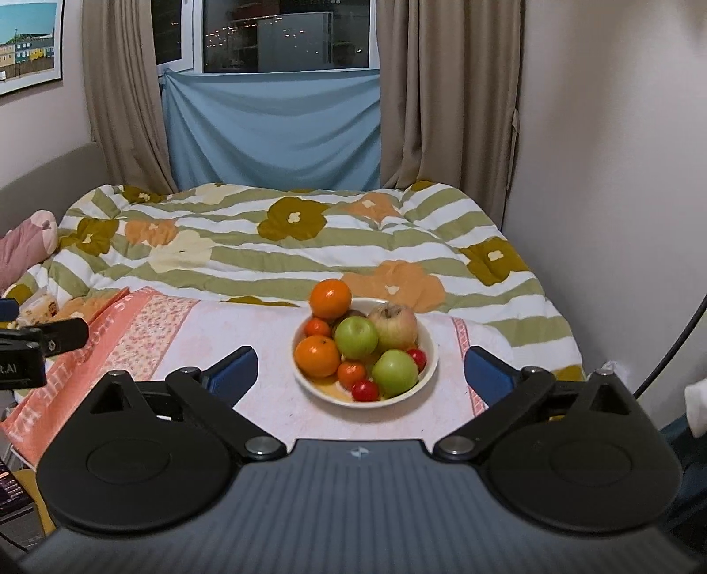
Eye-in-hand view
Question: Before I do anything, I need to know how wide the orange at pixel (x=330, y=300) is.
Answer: 6.0 cm

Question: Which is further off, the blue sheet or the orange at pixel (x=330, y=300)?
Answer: The blue sheet

